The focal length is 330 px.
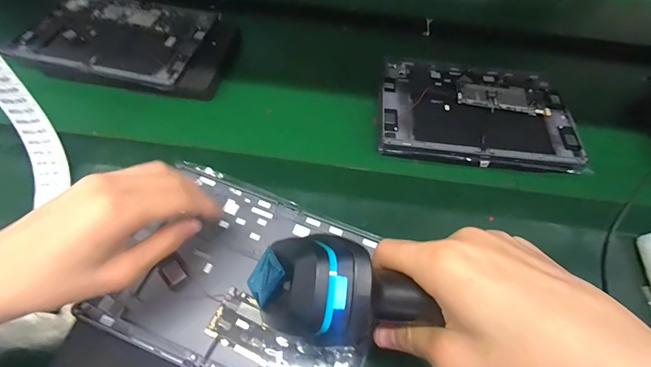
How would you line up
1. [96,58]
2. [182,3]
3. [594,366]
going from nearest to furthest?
[594,366] < [96,58] < [182,3]

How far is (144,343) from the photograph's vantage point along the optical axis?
0.282m

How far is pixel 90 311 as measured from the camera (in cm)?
29.2

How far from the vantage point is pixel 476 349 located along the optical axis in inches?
6.28

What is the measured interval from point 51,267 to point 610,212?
52.4 centimetres

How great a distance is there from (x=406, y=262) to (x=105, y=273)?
0.636 ft

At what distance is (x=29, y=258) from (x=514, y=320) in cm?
26.9

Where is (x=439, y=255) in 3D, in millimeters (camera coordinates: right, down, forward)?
(60, 38, 174)

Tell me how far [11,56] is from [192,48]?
0.771 ft

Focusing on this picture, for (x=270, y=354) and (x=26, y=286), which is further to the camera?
(x=270, y=354)

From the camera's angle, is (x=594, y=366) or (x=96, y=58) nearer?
(x=594, y=366)

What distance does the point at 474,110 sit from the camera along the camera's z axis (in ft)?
1.450

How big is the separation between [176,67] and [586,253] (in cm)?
54.7

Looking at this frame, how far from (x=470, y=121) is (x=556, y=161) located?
111 millimetres

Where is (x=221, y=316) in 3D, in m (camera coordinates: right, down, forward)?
(-0.093, 0.119, 0.294)

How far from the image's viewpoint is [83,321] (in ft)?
0.943

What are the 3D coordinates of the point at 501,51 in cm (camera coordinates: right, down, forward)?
(29.1, -21.7, 54.3)

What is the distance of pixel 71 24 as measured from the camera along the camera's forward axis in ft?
1.626

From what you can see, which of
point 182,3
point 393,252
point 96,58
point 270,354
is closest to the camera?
point 393,252

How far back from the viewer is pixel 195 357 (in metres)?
0.280

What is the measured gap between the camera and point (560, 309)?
147mm

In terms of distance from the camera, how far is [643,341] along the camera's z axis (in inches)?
5.44

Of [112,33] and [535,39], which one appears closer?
[112,33]
